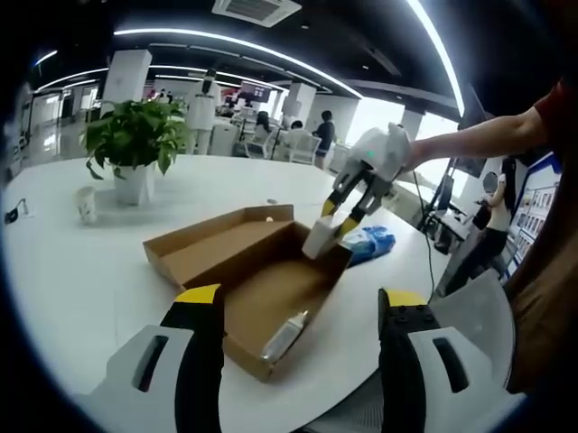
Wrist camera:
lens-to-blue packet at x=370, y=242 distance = 20in
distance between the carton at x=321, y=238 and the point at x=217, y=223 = 11in
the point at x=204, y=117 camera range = 92in
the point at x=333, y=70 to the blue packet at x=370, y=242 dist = 230in
